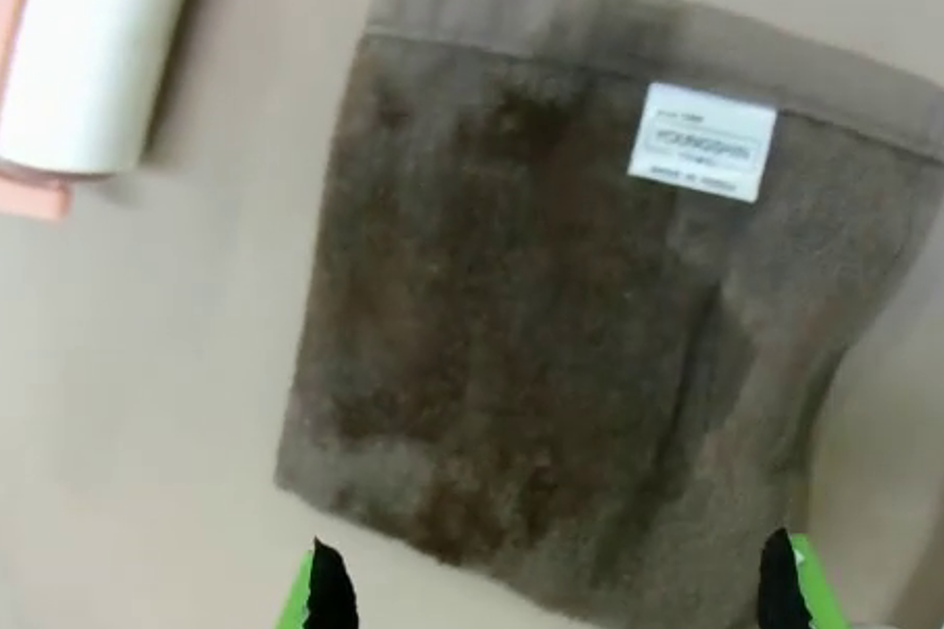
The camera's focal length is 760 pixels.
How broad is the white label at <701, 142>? ~3.2 cm.
